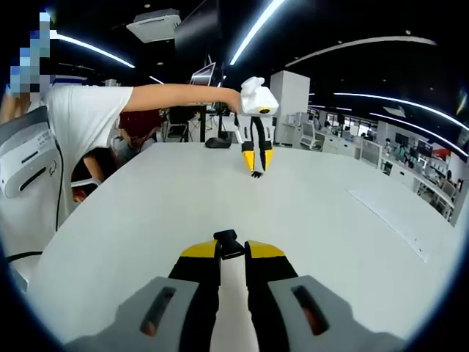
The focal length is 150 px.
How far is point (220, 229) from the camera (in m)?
0.185
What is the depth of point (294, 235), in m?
0.180
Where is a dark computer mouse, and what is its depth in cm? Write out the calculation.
Position in the image: (215, 143)
Opposite edges: (205, 143), (230, 143)
Apparent span = 230 - 205 = 25 px
Actual span ≈ 9.6 cm
Distance = focal length * actual span / apparent span = 150 * 9.6 / 25 = 57.6 cm
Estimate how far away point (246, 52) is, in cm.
334.7
